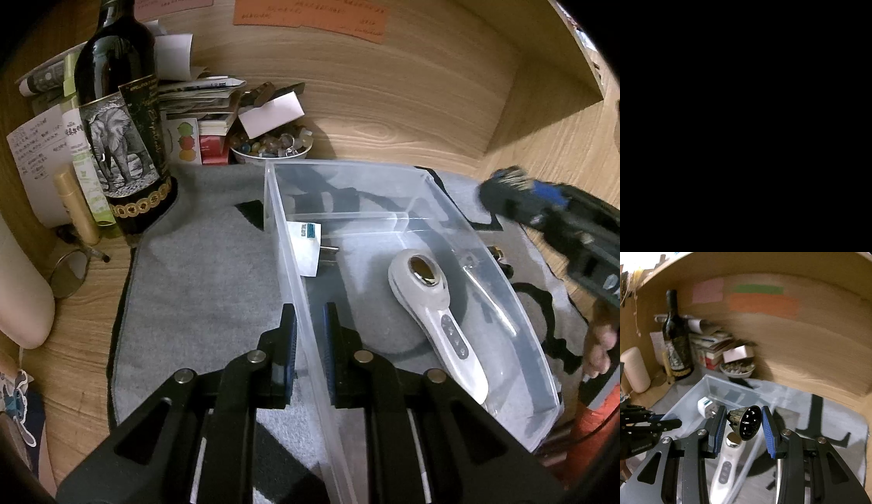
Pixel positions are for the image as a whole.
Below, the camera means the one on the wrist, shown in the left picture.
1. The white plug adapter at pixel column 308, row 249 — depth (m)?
0.17 m
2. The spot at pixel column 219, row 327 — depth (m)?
0.16 m
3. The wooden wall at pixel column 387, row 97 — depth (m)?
0.31 m
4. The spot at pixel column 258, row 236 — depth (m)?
0.22 m
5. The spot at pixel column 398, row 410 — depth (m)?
0.05 m
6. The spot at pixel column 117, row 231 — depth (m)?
0.20 m
